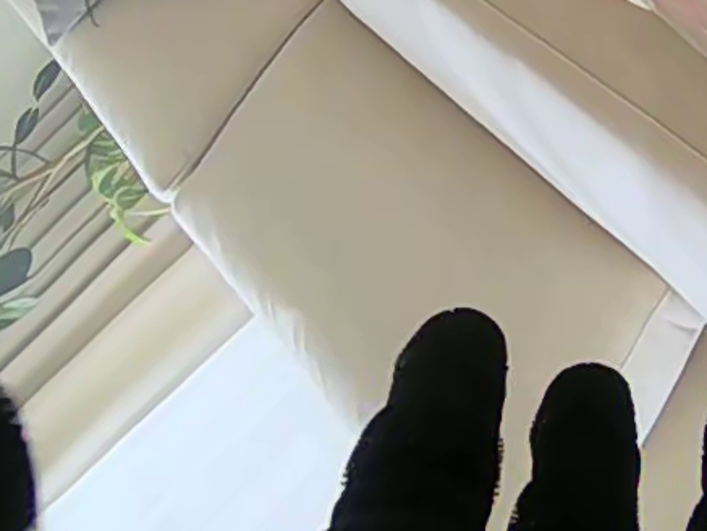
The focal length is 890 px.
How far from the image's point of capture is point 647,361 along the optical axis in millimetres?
537

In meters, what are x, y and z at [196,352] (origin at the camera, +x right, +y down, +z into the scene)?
(-0.105, 0.059, 0.661)

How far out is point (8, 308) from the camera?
2.416 ft

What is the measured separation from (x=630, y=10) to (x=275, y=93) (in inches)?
10.82

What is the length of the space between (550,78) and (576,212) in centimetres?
9.4

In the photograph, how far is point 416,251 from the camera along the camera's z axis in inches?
24.11

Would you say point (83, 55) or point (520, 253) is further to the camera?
point (83, 55)

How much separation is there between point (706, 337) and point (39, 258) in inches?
19.85

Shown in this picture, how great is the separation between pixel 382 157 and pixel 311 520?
252 mm

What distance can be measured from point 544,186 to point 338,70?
0.622 feet

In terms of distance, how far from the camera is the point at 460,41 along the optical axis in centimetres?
61.1

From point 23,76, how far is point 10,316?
8.20 inches

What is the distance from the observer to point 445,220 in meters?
0.61

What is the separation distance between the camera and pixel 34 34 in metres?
0.81

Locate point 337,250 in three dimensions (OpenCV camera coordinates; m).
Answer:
(-0.008, -0.012, 0.635)

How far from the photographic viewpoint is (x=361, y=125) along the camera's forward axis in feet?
2.15

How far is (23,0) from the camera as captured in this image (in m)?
0.81

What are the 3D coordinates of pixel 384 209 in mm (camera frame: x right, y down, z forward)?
(25, -40, 629)

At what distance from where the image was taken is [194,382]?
2.159 feet
